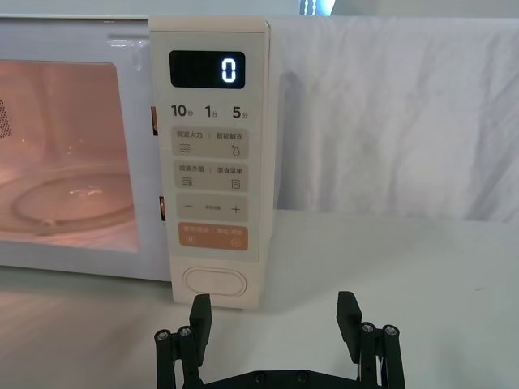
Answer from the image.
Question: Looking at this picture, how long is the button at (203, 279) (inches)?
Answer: 2.3 inches.

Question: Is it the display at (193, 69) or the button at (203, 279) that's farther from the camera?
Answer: The button.

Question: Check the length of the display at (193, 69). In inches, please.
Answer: 2.0 inches.

